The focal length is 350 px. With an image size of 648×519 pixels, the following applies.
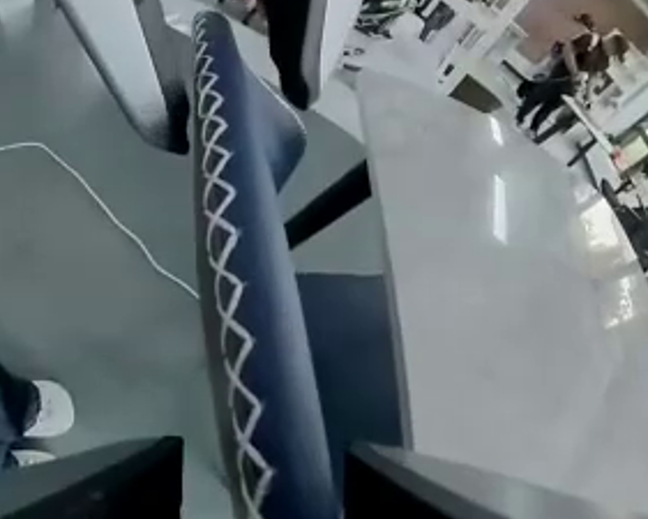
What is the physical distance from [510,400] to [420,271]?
10.9 cm

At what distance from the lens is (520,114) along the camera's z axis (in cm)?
387.7

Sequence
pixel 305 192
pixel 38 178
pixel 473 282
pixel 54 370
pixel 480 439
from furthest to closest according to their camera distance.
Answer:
1. pixel 305 192
2. pixel 38 178
3. pixel 54 370
4. pixel 473 282
5. pixel 480 439

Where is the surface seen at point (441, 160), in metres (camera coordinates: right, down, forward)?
(0.115, -0.096, 0.332)

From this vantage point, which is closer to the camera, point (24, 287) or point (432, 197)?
point (432, 197)

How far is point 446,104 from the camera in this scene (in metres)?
0.424

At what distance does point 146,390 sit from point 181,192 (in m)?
0.621

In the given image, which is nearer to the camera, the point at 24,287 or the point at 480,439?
the point at 480,439

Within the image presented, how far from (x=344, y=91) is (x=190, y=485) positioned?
85.23 inches

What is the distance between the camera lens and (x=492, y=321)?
0.247m

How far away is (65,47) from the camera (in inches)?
43.78

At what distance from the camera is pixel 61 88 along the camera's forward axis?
1.010 m

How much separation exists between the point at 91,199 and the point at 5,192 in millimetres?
268

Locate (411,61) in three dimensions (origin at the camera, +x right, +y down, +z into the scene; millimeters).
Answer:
(423, -914, 1507)

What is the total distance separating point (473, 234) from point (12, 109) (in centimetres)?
143.0

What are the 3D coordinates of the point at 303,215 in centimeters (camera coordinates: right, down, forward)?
(-3.1, -6.6, 52.3)

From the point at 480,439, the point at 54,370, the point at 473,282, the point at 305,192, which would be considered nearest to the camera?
the point at 480,439

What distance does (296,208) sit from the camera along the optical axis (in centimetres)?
123.8

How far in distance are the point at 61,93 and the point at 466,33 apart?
6.232ft

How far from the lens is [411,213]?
26.3cm

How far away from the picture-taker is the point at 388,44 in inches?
58.27

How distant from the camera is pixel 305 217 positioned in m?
0.521
